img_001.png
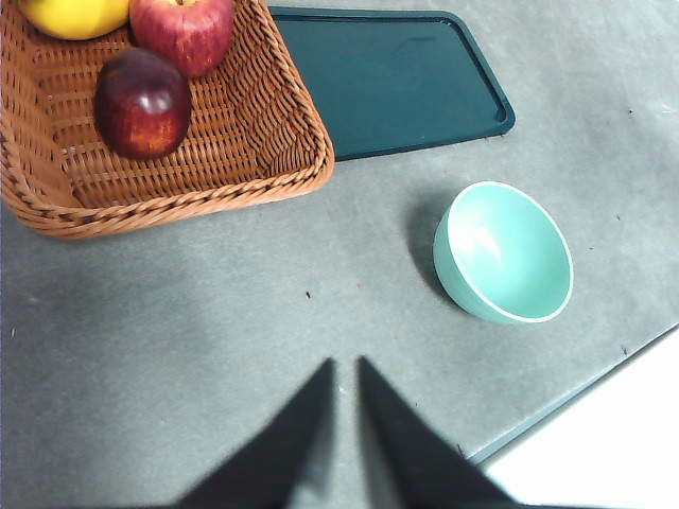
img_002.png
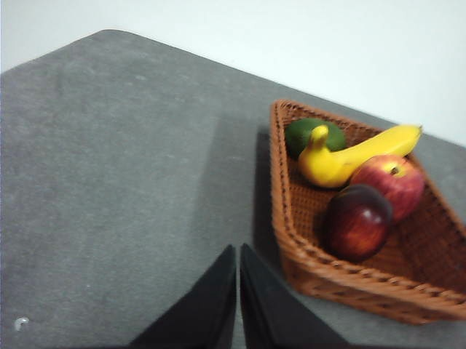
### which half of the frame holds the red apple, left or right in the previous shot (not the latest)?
left

